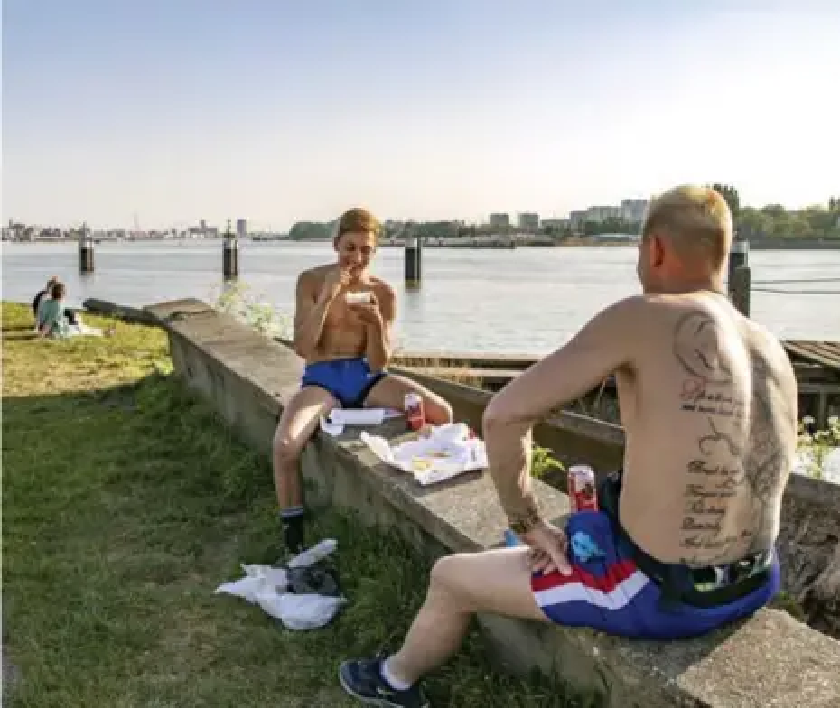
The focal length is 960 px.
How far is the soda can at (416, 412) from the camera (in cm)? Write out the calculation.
Edges: (412, 393), (417, 430)
Actual size ≈ 19.4 cm
Size in pixels = √((417 - 412)² + (430 - 393)²) = 37 px
Depth = focal length · actual size / size in pixels = 960 · 19.4 / 37 = 503.4 cm
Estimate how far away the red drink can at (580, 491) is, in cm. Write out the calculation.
Edges: (579, 464), (584, 511)
Actual size ≈ 14.9 cm
Size in pixels = √((584 - 579)² + (511 - 464)²) = 47 px
Depth = focal length · actual size / size in pixels = 960 · 14.9 / 47 = 304.3 cm
